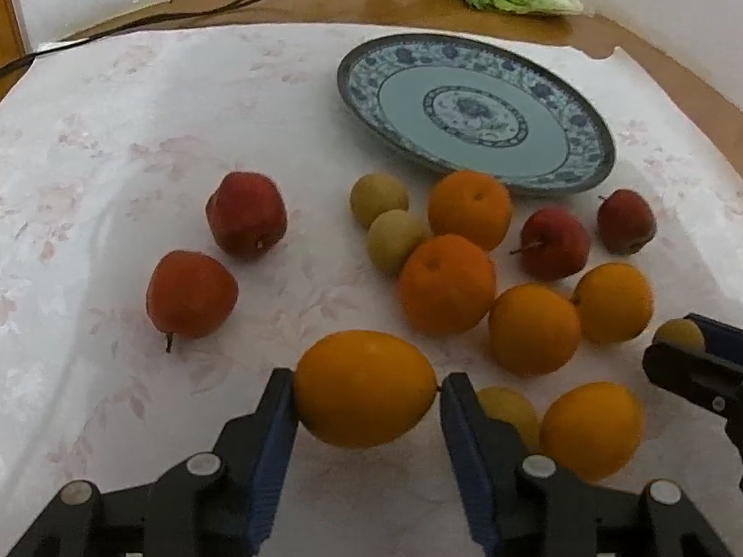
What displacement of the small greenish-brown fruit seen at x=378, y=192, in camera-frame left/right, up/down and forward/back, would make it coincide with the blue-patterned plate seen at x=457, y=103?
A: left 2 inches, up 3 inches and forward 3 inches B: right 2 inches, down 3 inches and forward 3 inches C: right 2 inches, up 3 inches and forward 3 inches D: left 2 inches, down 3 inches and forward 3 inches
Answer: C
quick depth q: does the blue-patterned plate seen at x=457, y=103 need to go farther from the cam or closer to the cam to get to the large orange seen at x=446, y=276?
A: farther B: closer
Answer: B
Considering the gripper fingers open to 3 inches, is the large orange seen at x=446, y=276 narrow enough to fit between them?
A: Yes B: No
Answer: A
